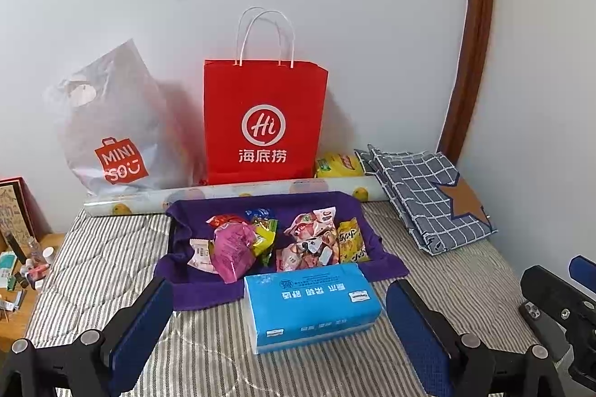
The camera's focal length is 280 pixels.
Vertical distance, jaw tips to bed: 0.220m.
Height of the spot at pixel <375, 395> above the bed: 0.000m.
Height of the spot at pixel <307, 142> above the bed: 0.123m.
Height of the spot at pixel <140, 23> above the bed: 0.369m.
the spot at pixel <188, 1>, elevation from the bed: 0.410m.
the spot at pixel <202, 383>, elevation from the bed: 0.000m.
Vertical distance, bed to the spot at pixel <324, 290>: 0.061m.
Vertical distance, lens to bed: 0.320m.
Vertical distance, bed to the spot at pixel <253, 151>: 0.101m.
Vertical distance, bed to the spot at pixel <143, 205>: 0.030m.
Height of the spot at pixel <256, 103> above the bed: 0.201m.
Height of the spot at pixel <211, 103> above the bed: 0.202m.
